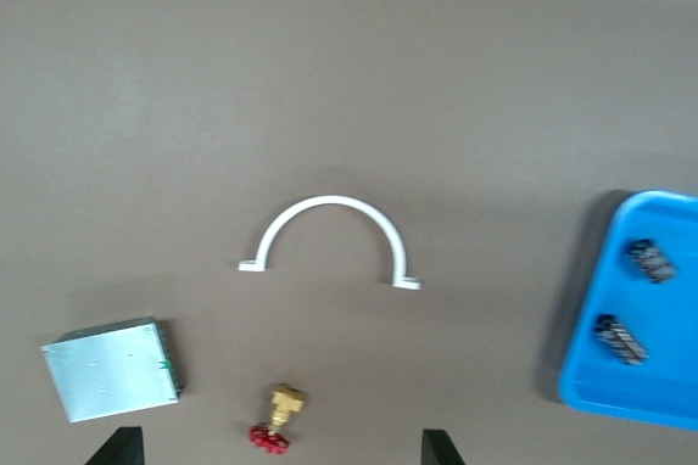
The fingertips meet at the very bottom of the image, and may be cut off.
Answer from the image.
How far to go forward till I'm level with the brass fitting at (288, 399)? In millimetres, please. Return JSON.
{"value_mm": 386}

